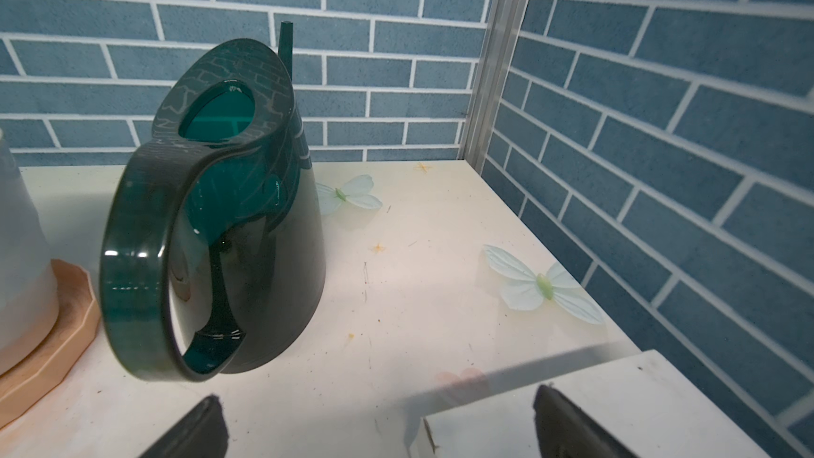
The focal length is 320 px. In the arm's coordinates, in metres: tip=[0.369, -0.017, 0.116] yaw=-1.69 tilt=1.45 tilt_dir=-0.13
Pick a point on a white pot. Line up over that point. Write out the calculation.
White pot: pixel (4, 315)
Where the gripper would land: below the image
Gap right in the image: about -0.209 m
Gap up in the image: about 0.071 m
Image right, in the arm's axes = (cos(yaw), sin(yaw)) = (cos(-1.69), sin(-1.69)) = (-0.119, -0.993)
Image up, in the arm's axes = (-sin(yaw), cos(yaw)) = (0.993, -0.119)
Move = gap right * image right + gap up * image up = -0.209 * (-0.119, -0.993) + 0.071 * (0.993, -0.119) = (0.095, 0.199) m
Goal = tip + move = (0.369, -0.017) + (0.095, 0.199) = (0.464, 0.182) m
Length of the move = sqrt(0.095^2 + 0.199^2) = 0.221 m
Already lined up (within 0.02 m)? 0.221 >= 0.02, so no
